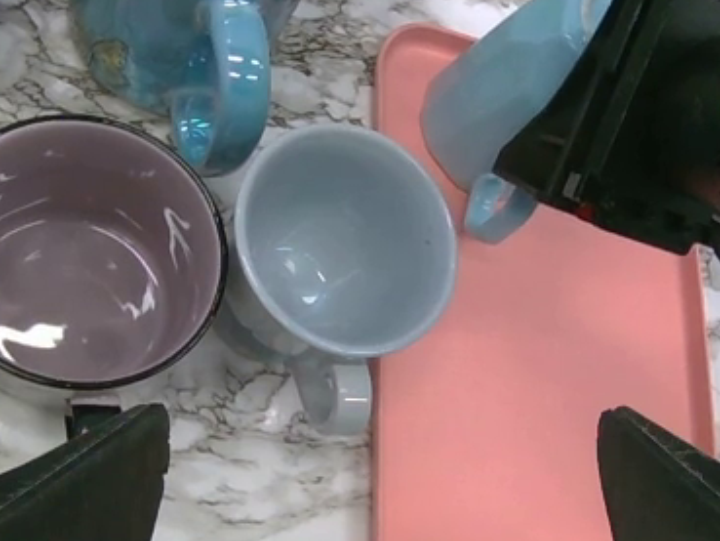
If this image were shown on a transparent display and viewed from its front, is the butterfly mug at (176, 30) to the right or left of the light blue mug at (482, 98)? left
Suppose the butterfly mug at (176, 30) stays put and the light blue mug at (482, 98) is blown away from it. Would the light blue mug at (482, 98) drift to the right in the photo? yes
